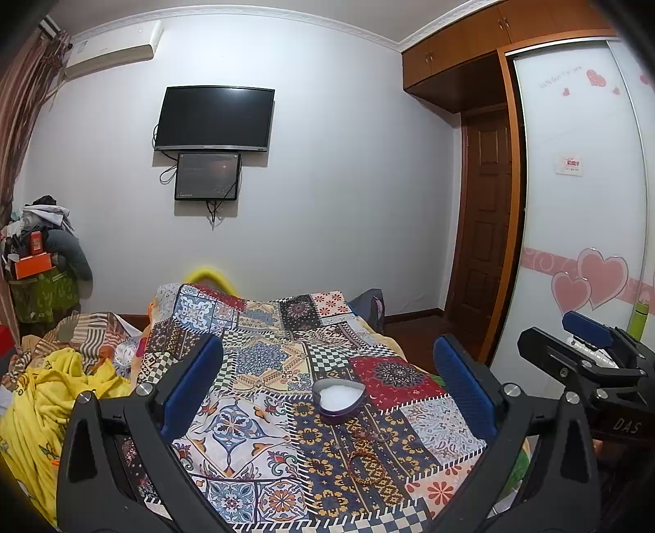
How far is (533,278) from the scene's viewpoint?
0.928 meters

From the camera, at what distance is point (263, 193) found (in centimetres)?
151.9

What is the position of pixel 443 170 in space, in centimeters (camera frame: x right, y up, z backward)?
(104.9, 85.8, -201.8)

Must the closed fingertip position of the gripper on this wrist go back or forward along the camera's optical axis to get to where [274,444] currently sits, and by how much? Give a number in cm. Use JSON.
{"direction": "forward", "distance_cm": 16.1}

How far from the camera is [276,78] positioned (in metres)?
1.351

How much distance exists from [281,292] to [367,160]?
3.721 feet

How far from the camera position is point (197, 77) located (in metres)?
1.149

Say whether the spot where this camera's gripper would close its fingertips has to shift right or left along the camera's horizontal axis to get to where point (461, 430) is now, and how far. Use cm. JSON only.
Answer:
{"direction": "right", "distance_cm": 22.1}

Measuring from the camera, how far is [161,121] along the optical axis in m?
1.092

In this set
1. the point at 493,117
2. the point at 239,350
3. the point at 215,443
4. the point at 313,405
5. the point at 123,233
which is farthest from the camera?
the point at 493,117

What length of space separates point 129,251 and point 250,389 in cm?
144.4

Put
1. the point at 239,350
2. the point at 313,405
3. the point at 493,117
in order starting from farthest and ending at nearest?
the point at 493,117, the point at 239,350, the point at 313,405

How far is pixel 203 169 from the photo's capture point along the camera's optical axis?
4.198ft

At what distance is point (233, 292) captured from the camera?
5.039 feet

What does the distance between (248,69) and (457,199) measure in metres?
2.051

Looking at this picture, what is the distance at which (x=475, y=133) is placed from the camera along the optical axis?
1.769 metres

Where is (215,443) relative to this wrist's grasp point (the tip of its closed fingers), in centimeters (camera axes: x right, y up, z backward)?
(-15.6, -21.1, -12.3)

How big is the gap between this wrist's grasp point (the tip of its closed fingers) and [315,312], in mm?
844

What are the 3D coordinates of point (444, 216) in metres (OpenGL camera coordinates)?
(1.073, 0.440, -2.127)

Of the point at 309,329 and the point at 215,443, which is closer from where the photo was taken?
the point at 215,443

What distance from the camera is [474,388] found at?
0.242ft

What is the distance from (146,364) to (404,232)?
192.4 cm

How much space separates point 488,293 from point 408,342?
781 mm

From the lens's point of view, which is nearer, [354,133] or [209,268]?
[209,268]

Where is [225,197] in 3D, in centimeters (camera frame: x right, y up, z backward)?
(-61.4, 39.6, -137.7)

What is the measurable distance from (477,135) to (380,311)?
69.69 inches

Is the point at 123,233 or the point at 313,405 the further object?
the point at 123,233
